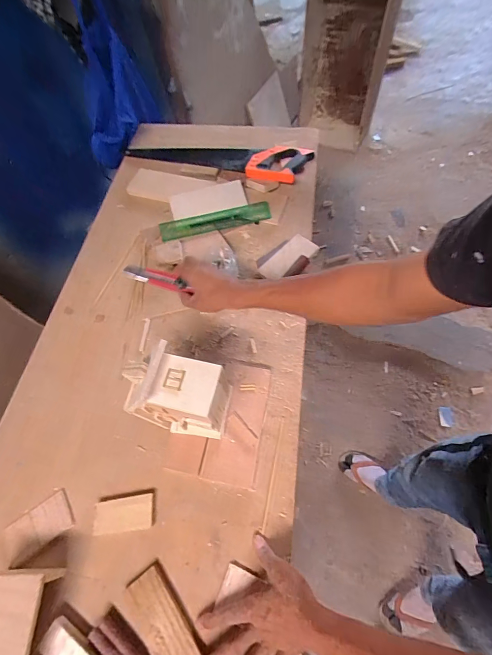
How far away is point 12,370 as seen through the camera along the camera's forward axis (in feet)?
2.907

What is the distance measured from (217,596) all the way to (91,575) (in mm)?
185

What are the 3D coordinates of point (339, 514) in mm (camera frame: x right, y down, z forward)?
(334, 671, 1182)

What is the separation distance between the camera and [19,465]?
552mm

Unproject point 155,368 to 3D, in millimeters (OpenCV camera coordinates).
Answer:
(-119, 54, 436)

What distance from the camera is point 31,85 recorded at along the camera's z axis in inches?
30.37

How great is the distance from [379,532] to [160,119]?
1531 mm

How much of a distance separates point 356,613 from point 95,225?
134.1 cm

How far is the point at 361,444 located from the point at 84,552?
3.483 feet

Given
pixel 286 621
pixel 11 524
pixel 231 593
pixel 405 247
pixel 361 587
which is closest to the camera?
pixel 286 621

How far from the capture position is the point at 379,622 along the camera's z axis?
1000mm

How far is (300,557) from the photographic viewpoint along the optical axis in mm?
1104

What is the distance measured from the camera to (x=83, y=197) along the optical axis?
1.007 meters

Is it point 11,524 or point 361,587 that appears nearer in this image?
point 11,524

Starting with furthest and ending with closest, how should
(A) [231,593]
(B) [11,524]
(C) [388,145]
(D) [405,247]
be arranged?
(C) [388,145] → (D) [405,247] → (B) [11,524] → (A) [231,593]

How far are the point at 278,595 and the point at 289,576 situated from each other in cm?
2.4

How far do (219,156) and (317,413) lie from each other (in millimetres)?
991

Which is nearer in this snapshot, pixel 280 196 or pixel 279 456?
pixel 279 456

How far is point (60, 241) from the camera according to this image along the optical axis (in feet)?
3.563

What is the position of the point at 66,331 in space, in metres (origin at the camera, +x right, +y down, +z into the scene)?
(-0.356, 0.009, 0.655)

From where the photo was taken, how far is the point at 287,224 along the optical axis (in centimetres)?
77.3

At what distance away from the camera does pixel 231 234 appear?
0.746 metres
